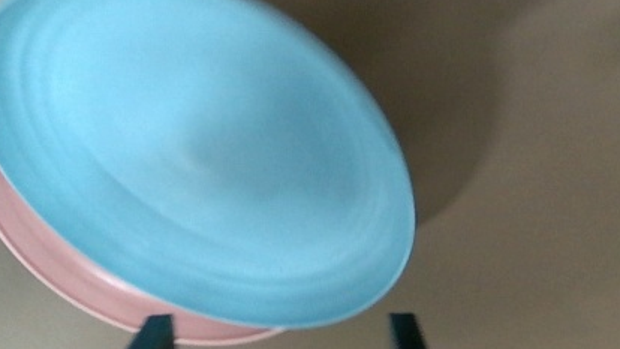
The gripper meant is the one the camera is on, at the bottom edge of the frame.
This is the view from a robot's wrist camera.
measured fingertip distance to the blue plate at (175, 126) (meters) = 0.134
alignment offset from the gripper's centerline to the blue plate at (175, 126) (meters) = left: 0.056, then up: 0.046
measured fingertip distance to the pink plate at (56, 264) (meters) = 0.228
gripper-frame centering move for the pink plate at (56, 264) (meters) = left: 0.143, then down: 0.042
